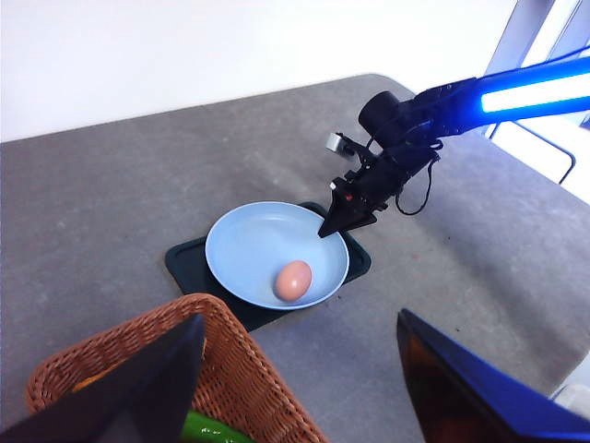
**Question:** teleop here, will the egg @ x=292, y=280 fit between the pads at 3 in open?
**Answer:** yes

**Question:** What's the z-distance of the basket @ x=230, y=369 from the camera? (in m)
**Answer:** Approximately 0.457 m.

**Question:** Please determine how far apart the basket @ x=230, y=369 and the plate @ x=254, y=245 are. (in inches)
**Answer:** 8.4 in or so.

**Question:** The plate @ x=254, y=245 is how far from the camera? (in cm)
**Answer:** 62.8 cm or so.

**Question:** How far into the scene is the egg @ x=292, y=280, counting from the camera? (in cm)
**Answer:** Depth: 55.9 cm.

